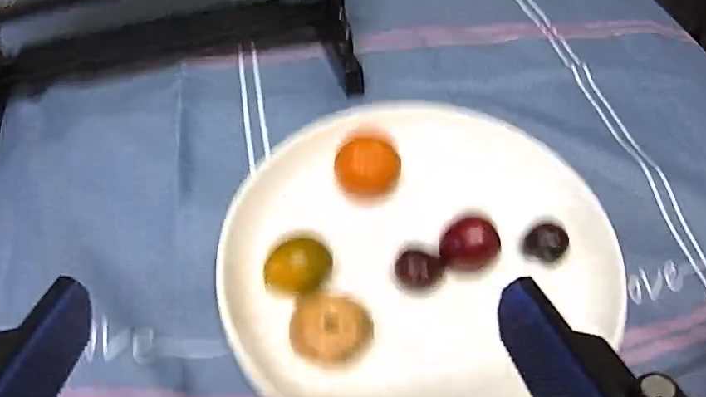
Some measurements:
To grasp the orange at <368, 164>, the gripper must open about 4.4 cm.
The black stand at <317, 18> appears at a camera distance of 46.7 cm.
The actual distance between the black stand at <317, 18> and the orange at <368, 164> is close to 18.7 cm.
The depth of the orange at <368, 164> is 33.3 cm.
